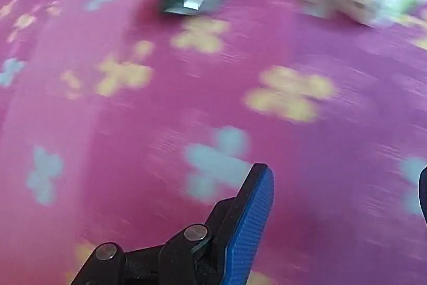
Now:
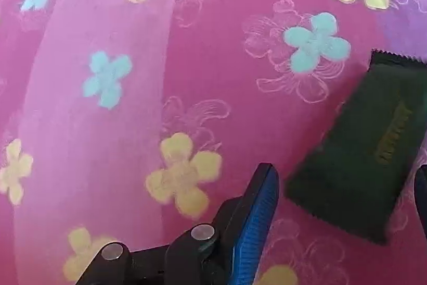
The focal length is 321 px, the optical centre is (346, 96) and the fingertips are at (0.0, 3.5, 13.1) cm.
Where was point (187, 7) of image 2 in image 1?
[108, 111]
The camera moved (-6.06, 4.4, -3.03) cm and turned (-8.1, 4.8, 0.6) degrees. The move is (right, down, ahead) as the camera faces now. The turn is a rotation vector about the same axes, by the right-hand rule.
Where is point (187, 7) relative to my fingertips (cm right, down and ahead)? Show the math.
In image 1: (108, 111)
Lens distortion: too large to triangulate
Depth by eye ≈ 17.6 cm
Right of the camera ≈ -9.8 cm
Down from the camera ≈ -5.5 cm
Offset = (right, down, depth) - fingertips = (-9.8, -5.5, 17.6) - (0.0, 3.5, 13.1) = (-9.8, -9.0, 4.5) cm
Would closing now pinch that exact spot? no
